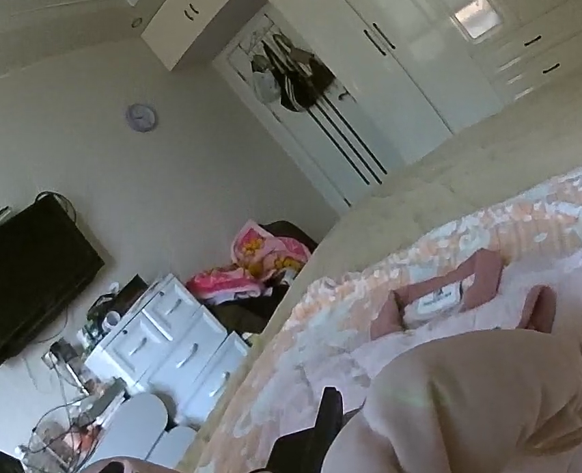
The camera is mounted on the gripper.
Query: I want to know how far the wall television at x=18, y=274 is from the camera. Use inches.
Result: Looks like 65.5 in.
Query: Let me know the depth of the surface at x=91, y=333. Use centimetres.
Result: Its depth is about 176.9 cm.
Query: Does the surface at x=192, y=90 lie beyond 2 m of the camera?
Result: yes
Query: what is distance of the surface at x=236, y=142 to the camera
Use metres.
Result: Approximately 3.369 m.
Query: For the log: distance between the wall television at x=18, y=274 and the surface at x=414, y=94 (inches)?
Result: ~98.2 in
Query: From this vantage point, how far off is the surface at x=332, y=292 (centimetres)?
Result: 98.7 cm.
